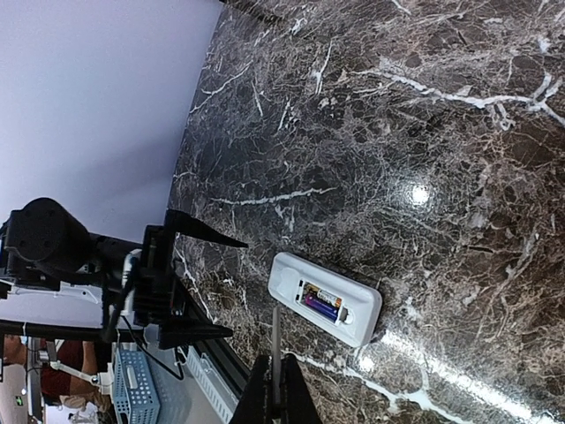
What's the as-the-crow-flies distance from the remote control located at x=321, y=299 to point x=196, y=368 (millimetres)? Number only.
341
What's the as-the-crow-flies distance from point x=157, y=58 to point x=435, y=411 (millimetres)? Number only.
847
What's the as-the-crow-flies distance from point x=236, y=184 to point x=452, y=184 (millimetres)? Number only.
311
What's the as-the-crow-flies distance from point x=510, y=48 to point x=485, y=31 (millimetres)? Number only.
28
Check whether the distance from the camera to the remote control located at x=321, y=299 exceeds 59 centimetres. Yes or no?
no
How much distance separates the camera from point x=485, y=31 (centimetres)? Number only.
16.4
